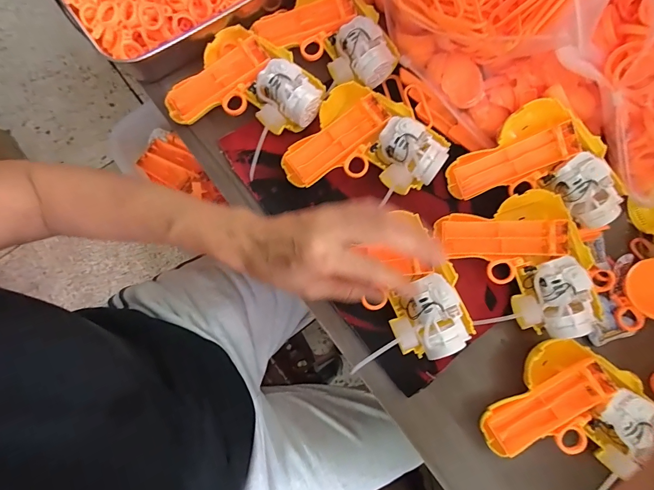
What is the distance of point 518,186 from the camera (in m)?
0.352

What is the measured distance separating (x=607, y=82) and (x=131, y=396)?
47.5 cm

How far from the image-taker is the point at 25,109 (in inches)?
46.16

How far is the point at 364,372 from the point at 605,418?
21.2cm

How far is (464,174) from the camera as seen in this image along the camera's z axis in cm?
36.0

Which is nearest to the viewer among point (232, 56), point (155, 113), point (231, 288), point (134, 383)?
point (134, 383)

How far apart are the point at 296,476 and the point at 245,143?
0.393 meters

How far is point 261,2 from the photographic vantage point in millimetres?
381

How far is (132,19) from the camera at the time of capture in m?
0.354

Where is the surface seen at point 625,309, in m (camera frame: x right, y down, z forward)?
(0.297, 0.064, 0.354)

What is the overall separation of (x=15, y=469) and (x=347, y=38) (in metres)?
0.418

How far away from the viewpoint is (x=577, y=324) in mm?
312

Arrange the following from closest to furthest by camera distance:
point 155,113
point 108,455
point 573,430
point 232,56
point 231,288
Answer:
point 108,455, point 573,430, point 232,56, point 231,288, point 155,113

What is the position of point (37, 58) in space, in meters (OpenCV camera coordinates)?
(-0.953, -0.614, 1.170)

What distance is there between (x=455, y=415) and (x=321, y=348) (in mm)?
714

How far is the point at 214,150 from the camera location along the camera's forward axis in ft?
1.270

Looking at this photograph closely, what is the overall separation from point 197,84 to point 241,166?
0.321 feet

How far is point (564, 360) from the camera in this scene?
337 millimetres

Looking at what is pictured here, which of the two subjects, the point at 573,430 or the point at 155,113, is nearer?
the point at 573,430

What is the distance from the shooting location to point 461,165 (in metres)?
0.356

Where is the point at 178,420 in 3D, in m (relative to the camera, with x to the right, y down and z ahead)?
(-0.120, 0.142, 0.287)

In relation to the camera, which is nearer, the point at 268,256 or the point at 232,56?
the point at 268,256

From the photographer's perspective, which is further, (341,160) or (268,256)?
(341,160)
